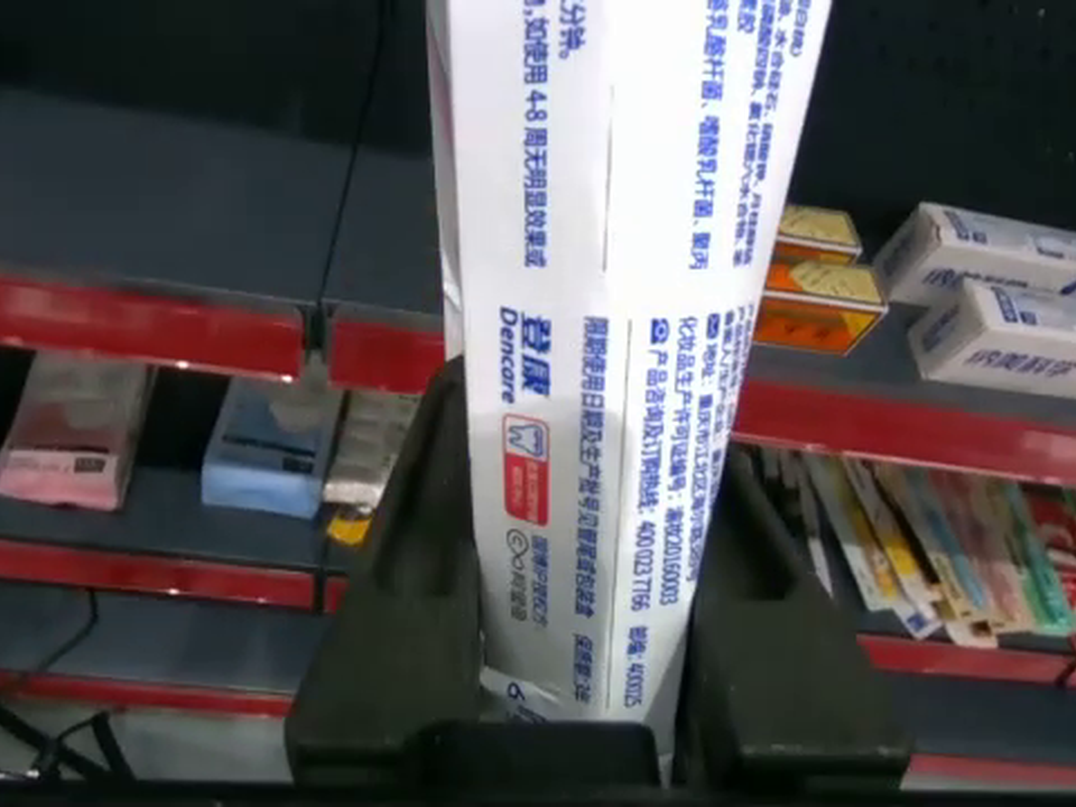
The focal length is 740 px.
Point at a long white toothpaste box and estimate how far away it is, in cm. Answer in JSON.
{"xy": [1014, 339], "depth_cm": 41.8}
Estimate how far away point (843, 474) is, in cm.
87.1
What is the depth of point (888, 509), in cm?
85.8
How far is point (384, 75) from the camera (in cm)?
54.1
